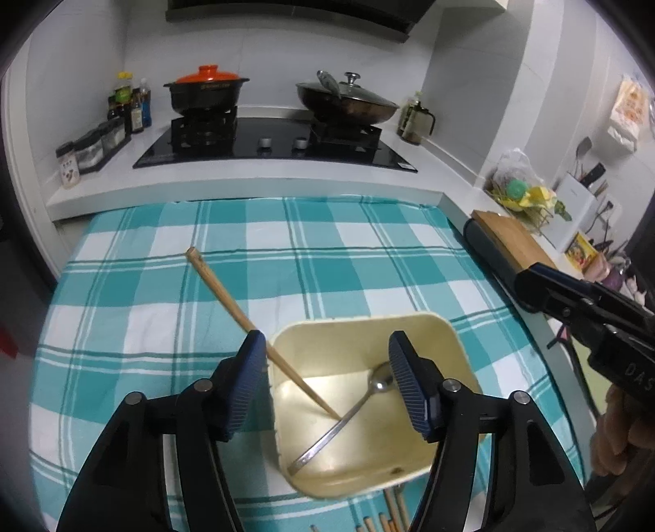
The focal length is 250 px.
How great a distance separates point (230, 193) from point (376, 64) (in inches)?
32.75

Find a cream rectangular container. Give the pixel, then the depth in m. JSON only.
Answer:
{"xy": [360, 463], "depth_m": 0.208}

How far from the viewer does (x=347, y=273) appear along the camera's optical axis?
15.46 inches

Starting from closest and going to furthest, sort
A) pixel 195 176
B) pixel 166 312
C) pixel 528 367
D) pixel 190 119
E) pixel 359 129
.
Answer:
1. pixel 166 312
2. pixel 528 367
3. pixel 195 176
4. pixel 190 119
5. pixel 359 129

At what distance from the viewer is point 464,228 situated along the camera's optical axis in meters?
0.518

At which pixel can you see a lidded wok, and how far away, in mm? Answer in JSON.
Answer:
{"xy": [348, 102], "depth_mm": 535}

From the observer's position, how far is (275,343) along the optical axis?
0.558ft

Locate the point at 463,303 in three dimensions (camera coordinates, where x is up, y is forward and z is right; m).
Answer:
(-0.057, 0.397, 0.243)

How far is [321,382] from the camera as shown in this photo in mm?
265

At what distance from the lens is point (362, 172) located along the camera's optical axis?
0.556 metres

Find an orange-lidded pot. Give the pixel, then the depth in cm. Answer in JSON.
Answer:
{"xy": [206, 91], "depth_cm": 46.3}

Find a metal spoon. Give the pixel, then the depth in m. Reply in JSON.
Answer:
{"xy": [328, 433], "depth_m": 0.227}

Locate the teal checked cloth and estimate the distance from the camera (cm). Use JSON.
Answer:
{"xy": [172, 310], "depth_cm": 28.7}

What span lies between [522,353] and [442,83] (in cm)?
99.2

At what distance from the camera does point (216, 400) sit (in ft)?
0.231

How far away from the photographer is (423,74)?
793mm

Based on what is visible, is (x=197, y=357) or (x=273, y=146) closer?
(x=197, y=357)

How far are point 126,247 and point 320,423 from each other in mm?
409

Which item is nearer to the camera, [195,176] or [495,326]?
[495,326]

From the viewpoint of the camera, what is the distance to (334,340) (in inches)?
8.11

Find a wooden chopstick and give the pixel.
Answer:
(221, 292)

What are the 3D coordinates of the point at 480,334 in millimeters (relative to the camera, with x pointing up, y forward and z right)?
(-105, 354, 257)

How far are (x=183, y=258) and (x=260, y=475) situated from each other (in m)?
0.319
